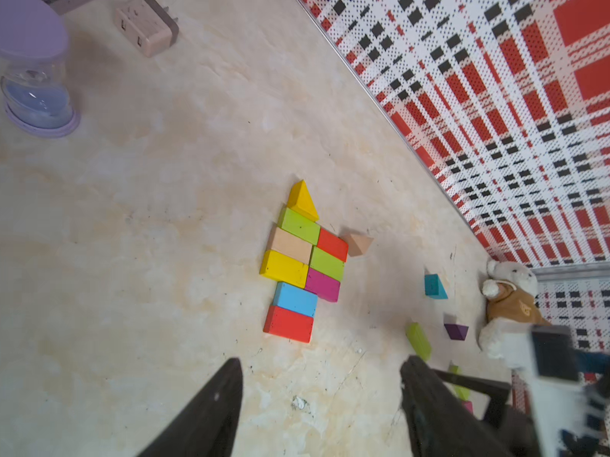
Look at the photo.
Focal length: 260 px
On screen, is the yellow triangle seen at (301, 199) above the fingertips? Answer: yes
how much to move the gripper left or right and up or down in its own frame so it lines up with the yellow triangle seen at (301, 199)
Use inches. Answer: 1.1 in to the left, 1.5 in down
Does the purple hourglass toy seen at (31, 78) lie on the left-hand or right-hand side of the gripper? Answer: left
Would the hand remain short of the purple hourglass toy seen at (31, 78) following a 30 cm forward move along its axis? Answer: no
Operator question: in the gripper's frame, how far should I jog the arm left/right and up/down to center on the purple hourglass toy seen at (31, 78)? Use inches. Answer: 7.5 in to the left, 3.7 in up
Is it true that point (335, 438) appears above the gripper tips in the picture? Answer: no
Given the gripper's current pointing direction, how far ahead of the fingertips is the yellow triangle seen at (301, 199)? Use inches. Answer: 10.4 in
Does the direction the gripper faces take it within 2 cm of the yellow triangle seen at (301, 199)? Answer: no
